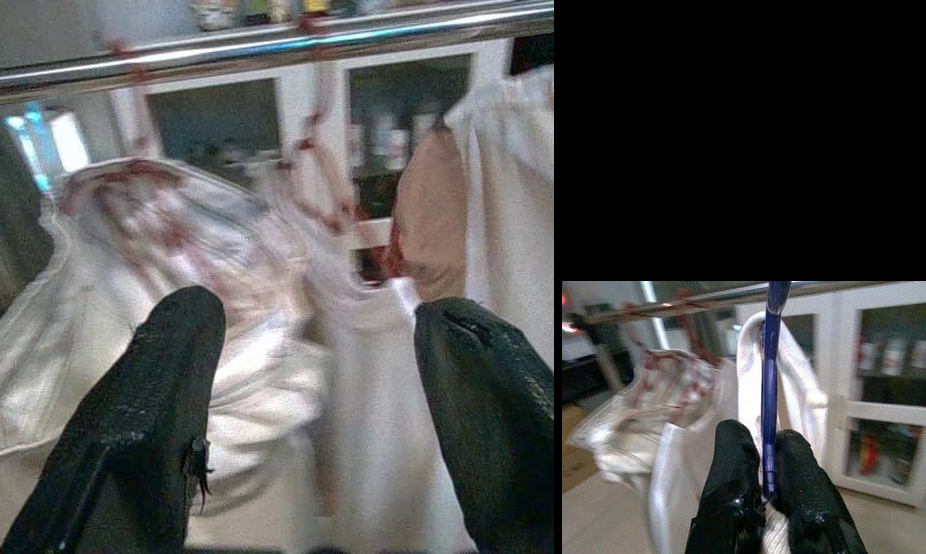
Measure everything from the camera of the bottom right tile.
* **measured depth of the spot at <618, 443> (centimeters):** 29.3
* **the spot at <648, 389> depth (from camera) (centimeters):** 50.8
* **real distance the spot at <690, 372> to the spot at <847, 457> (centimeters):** 82.1
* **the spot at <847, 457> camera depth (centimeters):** 99.3
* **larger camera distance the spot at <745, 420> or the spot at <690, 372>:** spot at <690, 372>
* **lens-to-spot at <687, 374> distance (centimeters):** 46.6
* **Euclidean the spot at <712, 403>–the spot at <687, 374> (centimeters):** 13.1
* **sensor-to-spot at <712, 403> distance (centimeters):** 37.3
